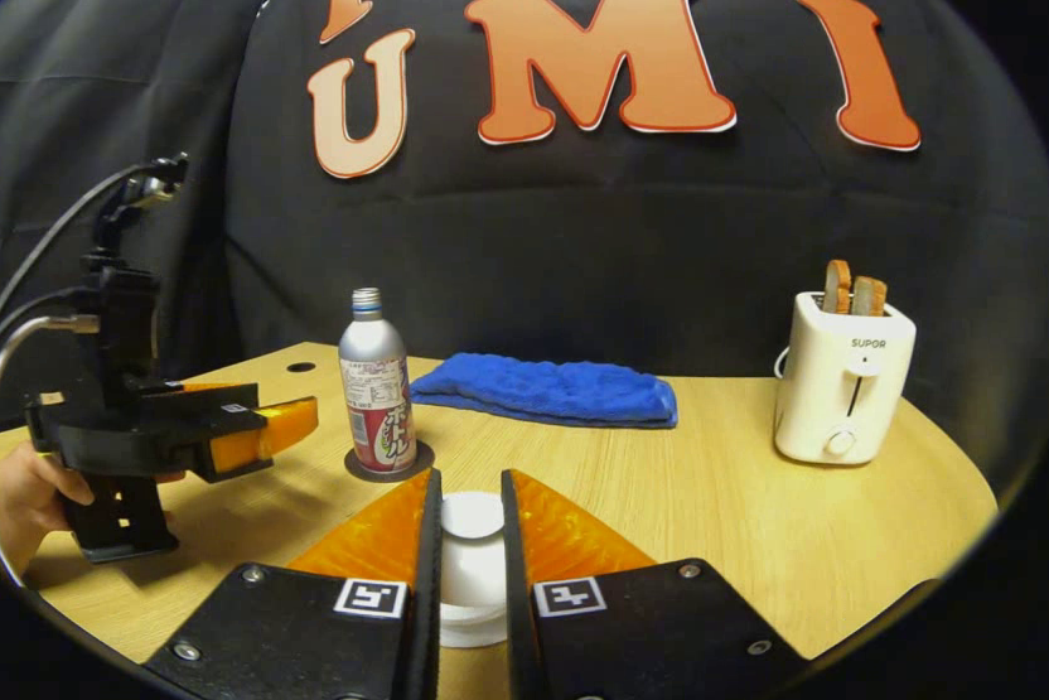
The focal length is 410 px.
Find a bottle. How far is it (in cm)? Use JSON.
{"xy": [377, 381], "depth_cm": 34.3}
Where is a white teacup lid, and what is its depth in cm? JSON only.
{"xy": [473, 592], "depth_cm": 8.4}
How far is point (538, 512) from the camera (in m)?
0.109
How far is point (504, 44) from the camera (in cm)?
53.9
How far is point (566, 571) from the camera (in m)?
0.076
